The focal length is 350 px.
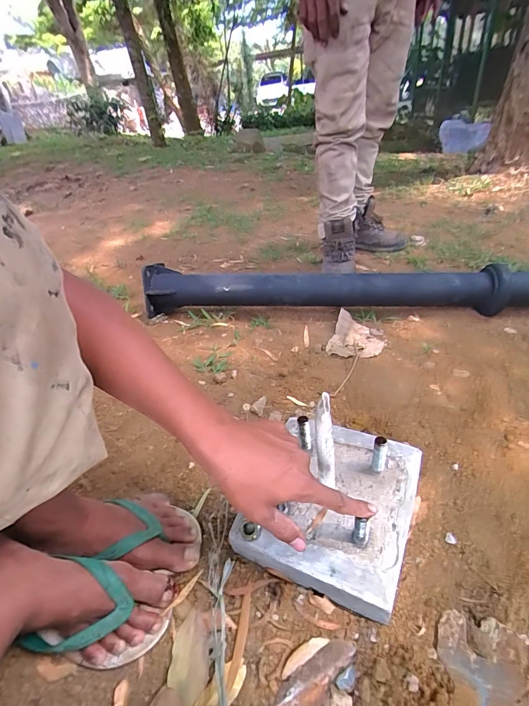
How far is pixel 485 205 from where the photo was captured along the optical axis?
1.77m

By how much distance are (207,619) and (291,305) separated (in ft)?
2.46

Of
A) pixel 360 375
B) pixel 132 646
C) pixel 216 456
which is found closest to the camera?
pixel 216 456

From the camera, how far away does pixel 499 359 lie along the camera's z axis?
0.79 m

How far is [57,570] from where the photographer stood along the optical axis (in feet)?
1.23

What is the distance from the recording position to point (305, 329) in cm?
96.0

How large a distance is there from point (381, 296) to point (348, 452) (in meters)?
0.56

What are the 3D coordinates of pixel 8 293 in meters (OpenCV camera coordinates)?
(-0.126, -0.029, 0.175)

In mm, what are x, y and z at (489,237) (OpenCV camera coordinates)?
(908, -464, 1434)

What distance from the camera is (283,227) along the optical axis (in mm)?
1773

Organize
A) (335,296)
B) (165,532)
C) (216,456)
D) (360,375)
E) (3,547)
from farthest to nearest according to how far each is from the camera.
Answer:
(335,296) > (360,375) > (165,532) > (3,547) > (216,456)

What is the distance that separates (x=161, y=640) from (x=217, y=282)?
0.76m

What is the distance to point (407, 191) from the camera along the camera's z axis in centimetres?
219.5

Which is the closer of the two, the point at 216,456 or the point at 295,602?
the point at 216,456

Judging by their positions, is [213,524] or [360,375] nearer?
[213,524]

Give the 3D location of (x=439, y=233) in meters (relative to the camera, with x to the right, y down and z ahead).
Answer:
(0.752, -0.510, 1.521)

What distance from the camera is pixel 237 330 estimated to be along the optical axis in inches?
37.68

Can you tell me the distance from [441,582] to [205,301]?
2.665ft

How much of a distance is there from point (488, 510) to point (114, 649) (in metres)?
0.51

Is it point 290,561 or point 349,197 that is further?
point 349,197

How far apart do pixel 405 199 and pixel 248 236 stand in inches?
36.87

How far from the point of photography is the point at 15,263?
0.576ft

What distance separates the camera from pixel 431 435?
0.62 meters
